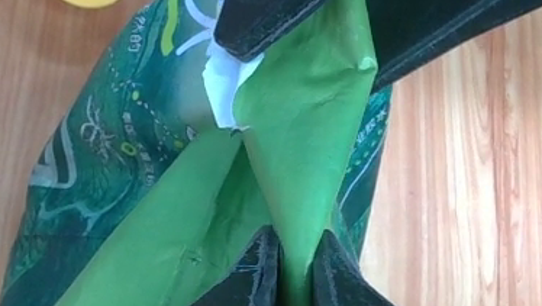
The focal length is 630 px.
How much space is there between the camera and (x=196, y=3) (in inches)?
7.14

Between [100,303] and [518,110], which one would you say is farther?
[518,110]

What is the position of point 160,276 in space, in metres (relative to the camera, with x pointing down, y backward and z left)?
(0.030, -0.154, 0.027)

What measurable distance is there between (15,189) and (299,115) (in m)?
0.206

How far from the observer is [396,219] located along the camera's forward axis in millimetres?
352

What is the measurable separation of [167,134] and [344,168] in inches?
2.74

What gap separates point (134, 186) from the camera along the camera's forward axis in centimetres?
20.5

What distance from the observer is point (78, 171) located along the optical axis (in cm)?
23.1

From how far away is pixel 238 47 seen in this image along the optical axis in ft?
0.476

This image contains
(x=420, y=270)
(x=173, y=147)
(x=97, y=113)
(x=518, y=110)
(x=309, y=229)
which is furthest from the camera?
(x=518, y=110)

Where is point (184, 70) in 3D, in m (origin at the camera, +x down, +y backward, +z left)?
(-0.023, -0.174, 0.023)

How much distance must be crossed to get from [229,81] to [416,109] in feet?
0.796

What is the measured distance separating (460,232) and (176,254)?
0.809ft

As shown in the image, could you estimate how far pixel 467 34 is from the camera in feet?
0.499

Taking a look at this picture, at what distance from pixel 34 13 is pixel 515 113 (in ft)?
0.943

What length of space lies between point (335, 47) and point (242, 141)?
1.32 inches

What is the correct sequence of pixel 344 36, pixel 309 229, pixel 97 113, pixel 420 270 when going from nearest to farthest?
pixel 309 229 → pixel 344 36 → pixel 97 113 → pixel 420 270

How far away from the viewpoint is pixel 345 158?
132 millimetres

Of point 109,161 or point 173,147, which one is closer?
point 173,147

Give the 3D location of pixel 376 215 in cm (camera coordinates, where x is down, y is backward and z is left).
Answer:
(3.5, -34.9, -5.9)

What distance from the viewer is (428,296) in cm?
34.6

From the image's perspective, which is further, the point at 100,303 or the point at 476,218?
the point at 476,218

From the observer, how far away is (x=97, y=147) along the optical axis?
217 millimetres
